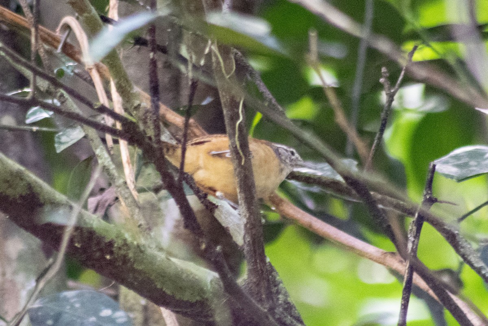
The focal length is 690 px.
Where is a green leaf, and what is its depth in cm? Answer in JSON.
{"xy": [117, 34], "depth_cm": 39.6}
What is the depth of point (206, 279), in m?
0.529
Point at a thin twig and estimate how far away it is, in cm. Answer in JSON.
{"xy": [153, 80], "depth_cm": 43.9}
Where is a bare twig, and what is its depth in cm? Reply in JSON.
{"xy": [242, 176], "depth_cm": 51.2}
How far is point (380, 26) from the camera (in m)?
0.676
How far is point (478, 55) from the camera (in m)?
0.391
